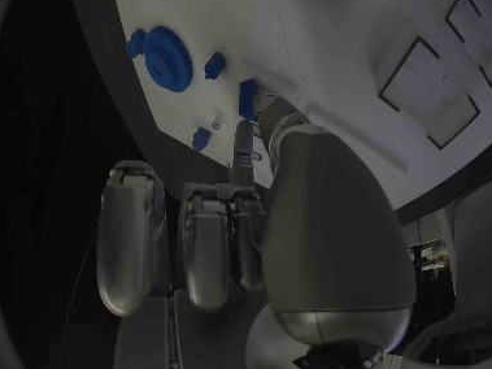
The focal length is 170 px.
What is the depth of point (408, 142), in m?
0.124
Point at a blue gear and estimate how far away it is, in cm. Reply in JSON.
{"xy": [169, 63], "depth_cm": 14.3}
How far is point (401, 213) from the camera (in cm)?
19.6
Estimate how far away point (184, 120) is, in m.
0.237
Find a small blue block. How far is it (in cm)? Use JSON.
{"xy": [201, 138], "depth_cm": 22.6}
